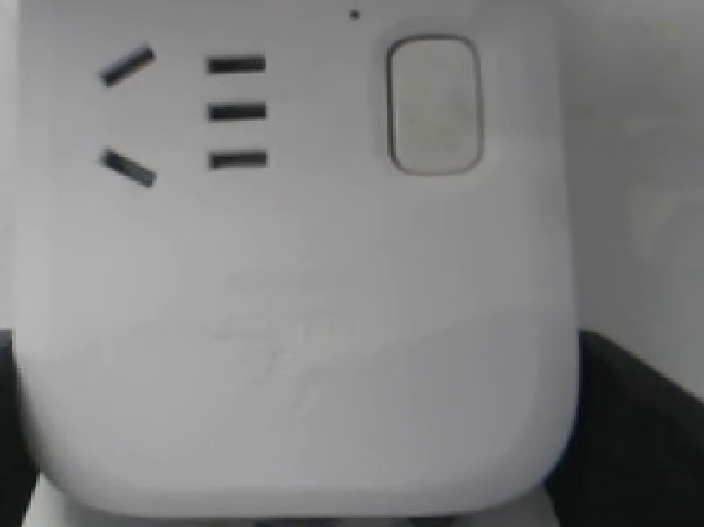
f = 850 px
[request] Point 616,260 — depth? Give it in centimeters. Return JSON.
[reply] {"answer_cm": 15.6}
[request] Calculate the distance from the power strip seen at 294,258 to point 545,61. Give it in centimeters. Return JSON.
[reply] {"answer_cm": 4.0}
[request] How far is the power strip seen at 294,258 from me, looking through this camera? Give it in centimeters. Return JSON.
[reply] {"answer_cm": 10.2}
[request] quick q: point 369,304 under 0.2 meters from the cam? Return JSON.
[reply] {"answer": true}
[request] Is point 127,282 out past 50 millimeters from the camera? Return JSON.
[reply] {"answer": true}
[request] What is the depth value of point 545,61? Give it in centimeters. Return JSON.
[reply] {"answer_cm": 10.8}
